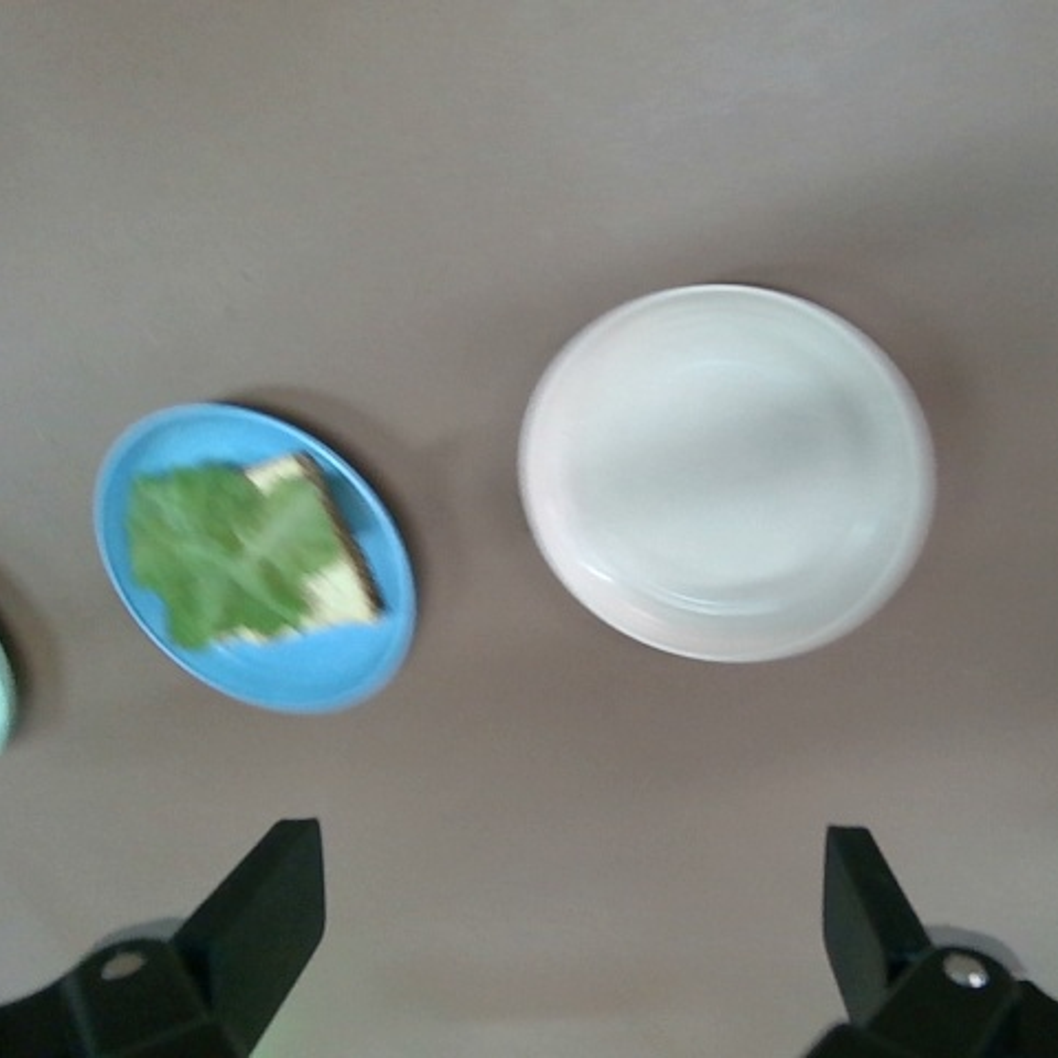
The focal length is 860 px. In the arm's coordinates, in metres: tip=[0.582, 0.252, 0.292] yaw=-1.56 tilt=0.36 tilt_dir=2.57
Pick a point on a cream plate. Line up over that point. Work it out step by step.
Cream plate: at (726, 474)
Going straight down, the gripper lands at: (725, 422)
Error right in the image ~ 0.001 m
Error up in the image ~ -0.027 m
Image right, in the arm's axes = (cos(yaw), sin(yaw)) = (cos(-1.56), sin(-1.56)) = (0.011, -1.000)
Image up, in the arm's axes = (-sin(yaw), cos(yaw)) = (1.000, 0.011)
Move = error right * image right + error up * image up = 0.001 * (0.011, -1.000) + (-0.027) * (1.000, 0.011) = (-0.027, -0.001) m
New position = tip + move = (0.582, 0.252) + (-0.027, -0.001) = (0.555, 0.251) m
Distance to move = sqrt((-0.027)**2 + (-0.001)**2) = 0.027 m
Lined up before moving (within 0.02 m)? 0.027 >= 0.02, so no
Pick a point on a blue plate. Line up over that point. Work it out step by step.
Blue plate: at (256, 671)
Going straight down, the gripper lands at: (725, 422)
Error right in the image ~ -0.286 m
Error up in the image ~ -0.169 m
Image right, in the arm's axes = (cos(yaw), sin(yaw)) = (cos(-1.56), sin(-1.56)) = (0.011, -1.000)
Image up, in the arm's axes = (-sin(yaw), cos(yaw)) = (1.000, 0.011)
Move = error right * image right + error up * image up = -0.286 * (0.011, -1.000) + (-0.169) * (1.000, 0.011) = (-0.172, 0.284) m
New position = tip + move = (0.582, 0.252) + (-0.172, 0.284) = (0.410, 0.536) m
Distance to move = sqrt((-0.172)**2 + 0.284**2) = 0.332 m
Lined up before moving (within 0.02 m)? 0.332 >= 0.02, so no
